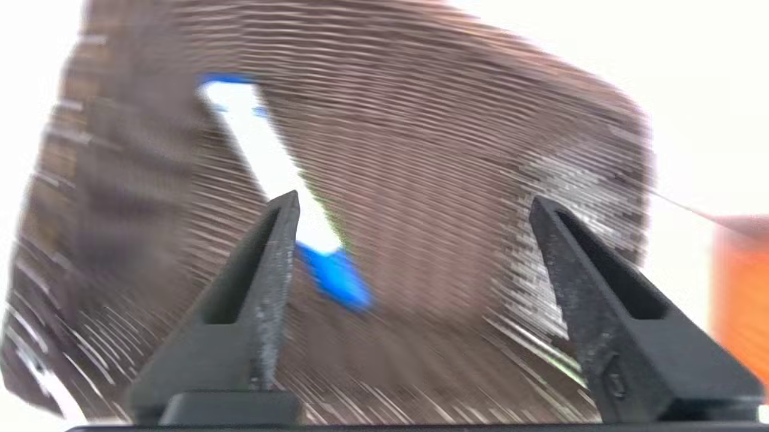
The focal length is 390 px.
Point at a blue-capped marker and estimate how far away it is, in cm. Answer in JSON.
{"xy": [228, 90], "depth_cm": 23.4}
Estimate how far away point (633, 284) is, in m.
0.086
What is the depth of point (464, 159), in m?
0.299
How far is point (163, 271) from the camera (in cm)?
21.6
